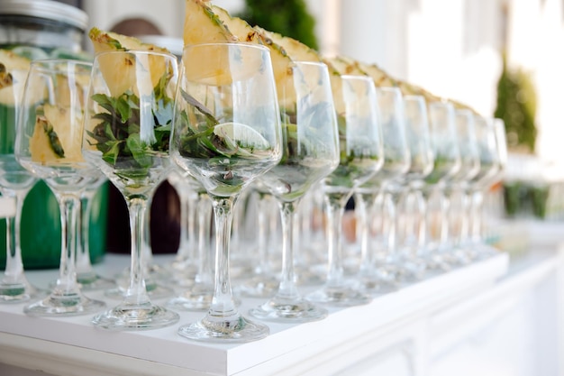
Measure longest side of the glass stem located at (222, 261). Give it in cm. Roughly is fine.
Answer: approximately 9 cm
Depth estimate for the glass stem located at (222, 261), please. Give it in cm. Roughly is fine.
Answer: approximately 69 cm
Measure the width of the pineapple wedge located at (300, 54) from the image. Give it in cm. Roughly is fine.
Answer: approximately 5 cm
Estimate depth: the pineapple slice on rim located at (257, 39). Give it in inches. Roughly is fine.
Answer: approximately 28 in
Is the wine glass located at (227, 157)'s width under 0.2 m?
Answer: yes
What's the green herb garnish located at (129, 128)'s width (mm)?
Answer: approximately 64 mm
